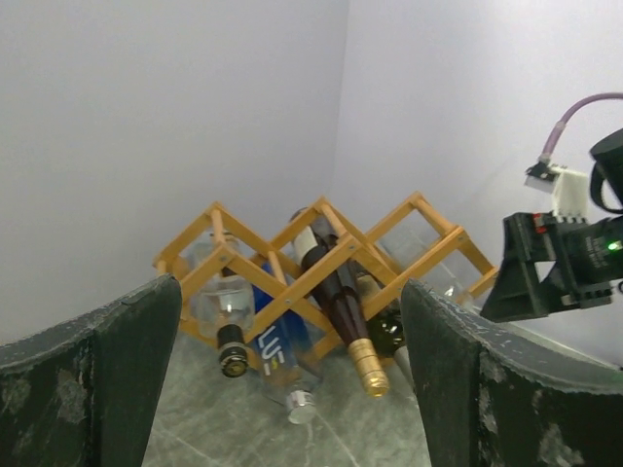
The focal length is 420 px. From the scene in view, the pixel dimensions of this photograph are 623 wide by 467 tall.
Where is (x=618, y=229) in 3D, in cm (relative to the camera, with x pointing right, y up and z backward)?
(26.3, 0.4, -35.9)

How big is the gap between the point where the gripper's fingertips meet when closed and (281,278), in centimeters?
40.9

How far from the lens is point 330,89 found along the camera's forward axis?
84.9 centimetres

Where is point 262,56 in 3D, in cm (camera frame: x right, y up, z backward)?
(-7.9, 28.5, -67.6)

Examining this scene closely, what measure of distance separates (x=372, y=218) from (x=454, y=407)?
856 millimetres

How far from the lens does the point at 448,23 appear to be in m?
0.71

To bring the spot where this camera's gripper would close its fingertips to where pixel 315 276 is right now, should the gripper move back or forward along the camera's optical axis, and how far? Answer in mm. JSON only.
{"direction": "forward", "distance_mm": 371}

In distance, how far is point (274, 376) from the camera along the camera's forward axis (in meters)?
0.51

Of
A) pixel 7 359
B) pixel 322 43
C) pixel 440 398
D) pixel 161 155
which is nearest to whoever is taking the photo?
pixel 7 359

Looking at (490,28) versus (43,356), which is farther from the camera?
(490,28)

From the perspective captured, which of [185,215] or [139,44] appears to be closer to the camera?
[139,44]

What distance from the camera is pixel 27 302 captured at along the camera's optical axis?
511 mm

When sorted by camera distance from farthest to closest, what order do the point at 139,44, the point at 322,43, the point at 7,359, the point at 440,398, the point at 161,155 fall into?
the point at 322,43 > the point at 161,155 > the point at 139,44 > the point at 440,398 > the point at 7,359

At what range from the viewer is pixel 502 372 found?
0.07 metres

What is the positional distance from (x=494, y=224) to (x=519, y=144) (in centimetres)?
15.0

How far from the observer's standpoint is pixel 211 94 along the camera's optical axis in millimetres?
624

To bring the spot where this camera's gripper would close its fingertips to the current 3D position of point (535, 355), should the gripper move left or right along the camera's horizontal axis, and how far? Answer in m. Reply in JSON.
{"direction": "right", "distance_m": 0.052}

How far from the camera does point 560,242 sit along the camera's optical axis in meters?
0.39

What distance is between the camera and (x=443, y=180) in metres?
0.81

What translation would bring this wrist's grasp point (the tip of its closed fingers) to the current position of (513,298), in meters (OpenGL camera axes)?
(0.208, -0.046, -0.268)

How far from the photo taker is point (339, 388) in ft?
1.98

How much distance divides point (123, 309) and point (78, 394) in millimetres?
27

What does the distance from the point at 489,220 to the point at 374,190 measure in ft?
0.80

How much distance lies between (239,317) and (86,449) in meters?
0.40

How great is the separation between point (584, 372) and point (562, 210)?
417 millimetres

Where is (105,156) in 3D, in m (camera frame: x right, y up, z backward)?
(-0.261, 0.098, -0.527)

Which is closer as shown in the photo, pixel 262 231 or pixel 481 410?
pixel 481 410
